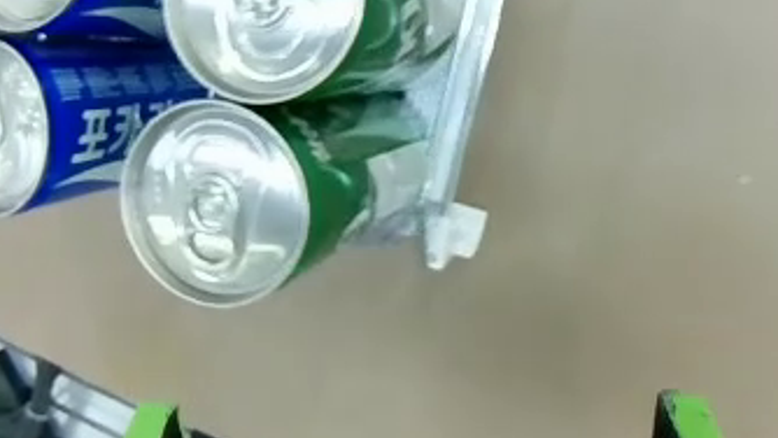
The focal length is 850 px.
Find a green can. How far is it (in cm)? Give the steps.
Position in the image: (238, 196)
Edge pixels: (272, 111), (276, 290)
Size in pixels = sqrt((276 - 272)^2 + (290 - 111)^2) = 179 px
Actual size ≈ 4.3 cm
Depth = focal length * actual size / size in pixels = 850 * 4.3 / 179 = 20.4 cm
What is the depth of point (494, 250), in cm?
33.2
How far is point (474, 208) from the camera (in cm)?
33.3
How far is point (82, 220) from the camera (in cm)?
37.4
